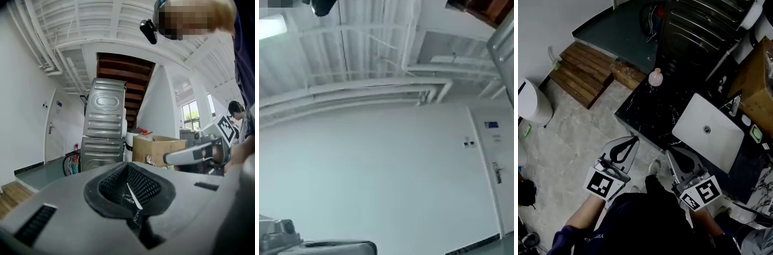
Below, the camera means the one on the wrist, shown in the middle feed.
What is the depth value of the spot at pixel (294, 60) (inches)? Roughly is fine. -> about 73 inches
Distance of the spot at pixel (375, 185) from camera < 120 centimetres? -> nope
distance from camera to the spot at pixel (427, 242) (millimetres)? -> about 1634 millimetres
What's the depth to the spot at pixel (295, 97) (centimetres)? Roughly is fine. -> about 194 centimetres
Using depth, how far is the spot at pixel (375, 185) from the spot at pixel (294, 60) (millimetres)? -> about 1746 millimetres
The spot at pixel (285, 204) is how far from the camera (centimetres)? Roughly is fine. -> about 180 centimetres
